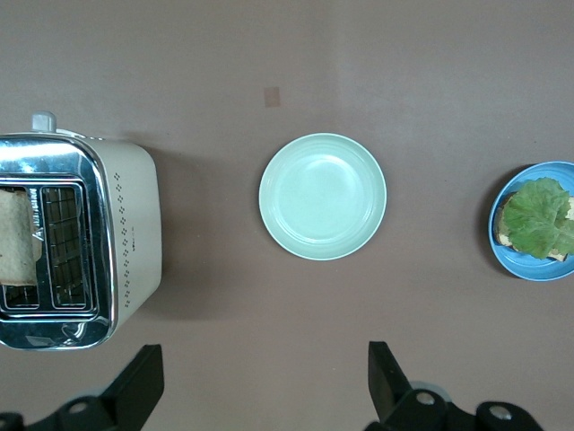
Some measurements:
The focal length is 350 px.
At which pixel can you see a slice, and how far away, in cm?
18,238, 38.2 centimetres

